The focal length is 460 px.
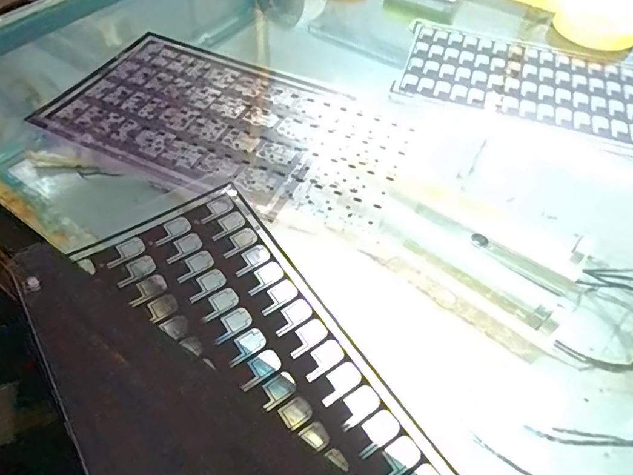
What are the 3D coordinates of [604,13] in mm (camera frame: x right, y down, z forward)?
(352, -276, 586)

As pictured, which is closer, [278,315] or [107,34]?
[278,315]

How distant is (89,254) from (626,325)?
54.4 centimetres

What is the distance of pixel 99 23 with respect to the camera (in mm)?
612

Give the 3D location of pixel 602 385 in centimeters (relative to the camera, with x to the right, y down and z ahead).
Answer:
(28.5, 14.8, 47.7)

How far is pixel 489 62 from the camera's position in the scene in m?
0.511

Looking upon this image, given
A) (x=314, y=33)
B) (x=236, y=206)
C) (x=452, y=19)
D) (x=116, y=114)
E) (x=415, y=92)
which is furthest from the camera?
(x=314, y=33)

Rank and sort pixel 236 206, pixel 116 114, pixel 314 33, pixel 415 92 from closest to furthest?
pixel 236 206, pixel 116 114, pixel 415 92, pixel 314 33

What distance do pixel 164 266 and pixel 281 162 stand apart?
0.140m

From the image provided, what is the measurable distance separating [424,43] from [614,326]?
377 mm

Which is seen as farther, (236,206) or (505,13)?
(505,13)

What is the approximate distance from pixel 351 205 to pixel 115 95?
0.839 ft

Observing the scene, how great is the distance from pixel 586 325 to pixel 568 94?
247 mm

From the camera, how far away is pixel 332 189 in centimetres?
37.1

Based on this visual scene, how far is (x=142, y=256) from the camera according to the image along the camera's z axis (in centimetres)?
30.2

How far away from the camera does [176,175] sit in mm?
368

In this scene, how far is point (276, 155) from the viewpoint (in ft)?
1.281

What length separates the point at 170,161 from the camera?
1.239 ft

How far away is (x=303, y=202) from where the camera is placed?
0.360 m

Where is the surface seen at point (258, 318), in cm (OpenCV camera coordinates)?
(-3.7, 5.2, 28.8)

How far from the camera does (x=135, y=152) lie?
0.379m

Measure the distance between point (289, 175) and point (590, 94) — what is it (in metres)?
0.337
